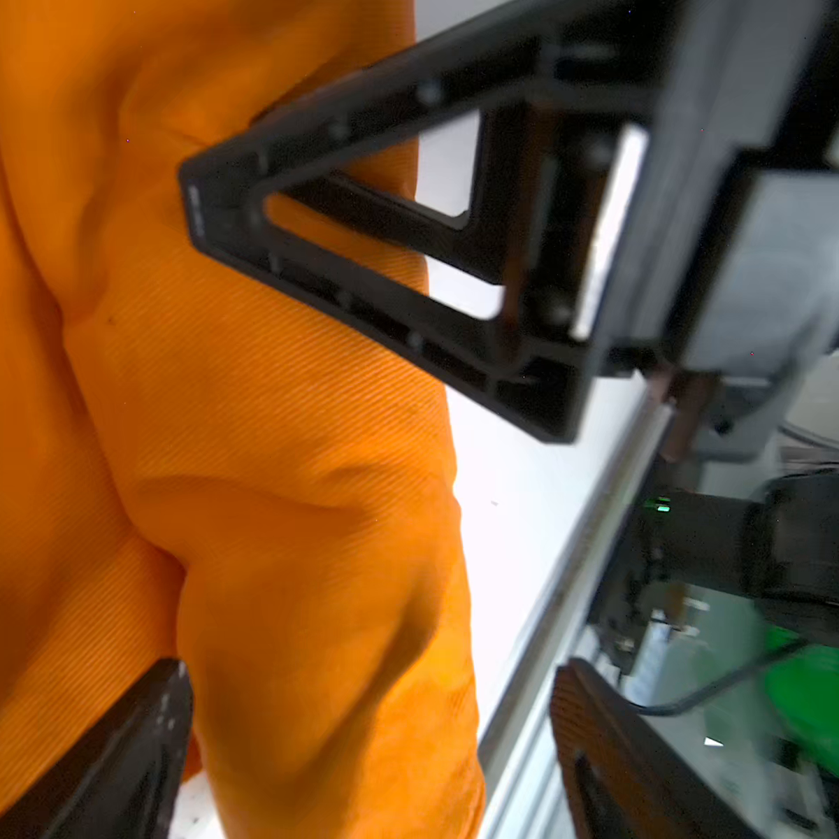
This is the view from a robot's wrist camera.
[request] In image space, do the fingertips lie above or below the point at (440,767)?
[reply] above
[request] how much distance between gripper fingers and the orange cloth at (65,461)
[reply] approx. 9.4 cm
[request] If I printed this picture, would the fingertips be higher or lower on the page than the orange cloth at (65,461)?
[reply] lower
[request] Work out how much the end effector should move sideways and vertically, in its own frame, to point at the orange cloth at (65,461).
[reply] 8.2 cm to the left, 2.1 cm up
